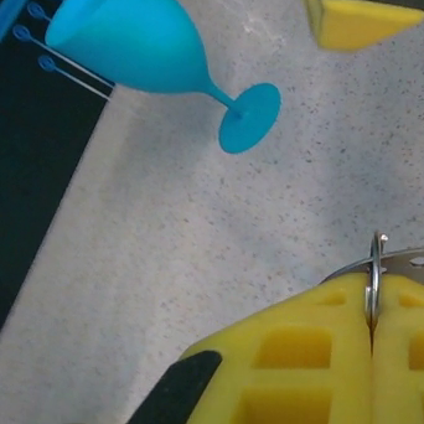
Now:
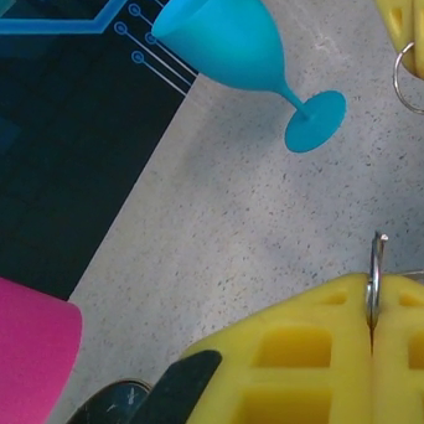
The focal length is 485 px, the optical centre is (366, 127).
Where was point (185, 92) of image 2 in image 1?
[107, 95]
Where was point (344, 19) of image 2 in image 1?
[270, 3]
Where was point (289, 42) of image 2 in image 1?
[215, 33]
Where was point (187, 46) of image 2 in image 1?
[89, 54]
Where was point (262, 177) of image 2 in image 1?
[198, 184]
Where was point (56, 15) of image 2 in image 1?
out of view
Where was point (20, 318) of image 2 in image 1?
out of view
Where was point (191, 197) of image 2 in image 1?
[124, 212]
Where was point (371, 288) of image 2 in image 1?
on the gripper
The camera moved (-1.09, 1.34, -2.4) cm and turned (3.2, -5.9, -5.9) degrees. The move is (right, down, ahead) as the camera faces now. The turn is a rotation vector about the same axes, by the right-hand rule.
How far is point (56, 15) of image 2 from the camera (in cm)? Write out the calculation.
In image 1: out of view, so can't triangulate
Estimated depth ≈ 57.8 cm
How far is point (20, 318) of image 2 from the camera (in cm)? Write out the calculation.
In image 1: out of view, so can't triangulate
Estimated depth ≈ 21.0 cm
